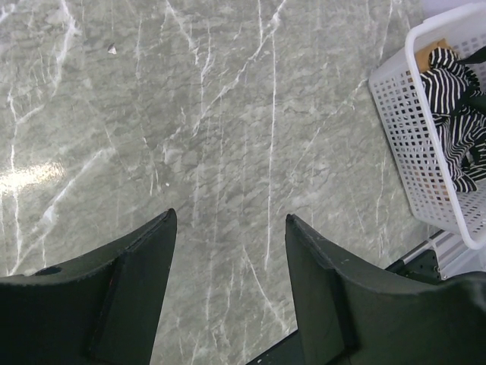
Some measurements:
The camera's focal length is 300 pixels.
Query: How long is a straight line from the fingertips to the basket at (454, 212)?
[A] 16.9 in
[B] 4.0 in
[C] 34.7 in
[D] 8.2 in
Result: [A] 16.9 in
